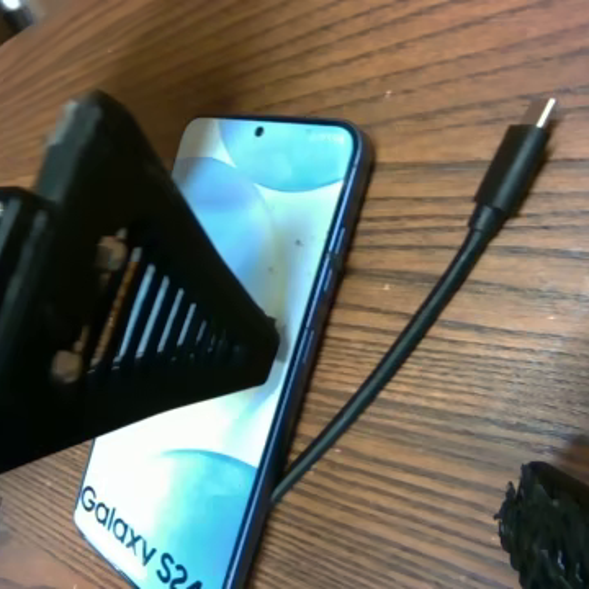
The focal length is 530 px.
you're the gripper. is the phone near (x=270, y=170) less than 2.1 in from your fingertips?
No
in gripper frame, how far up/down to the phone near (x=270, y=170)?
Up by 1.5 in
